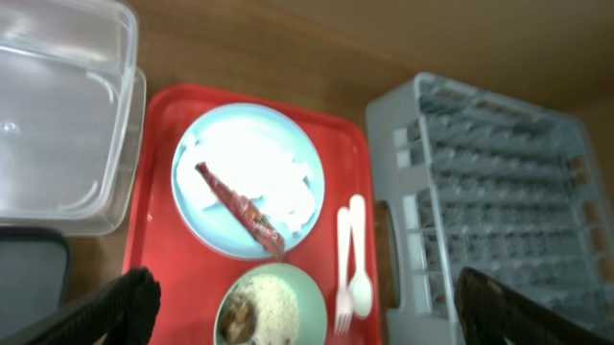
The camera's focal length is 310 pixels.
Of the two, the point at (96, 224) and the point at (352, 308), the farther is the point at (352, 308).
Relative to the point at (82, 183), the point at (199, 62) is further back by 0.091 m.
The point at (333, 284) has a depth from the camera of 0.397 m.
From where the picture was taken, the point at (378, 173) is about 0.465 m away.
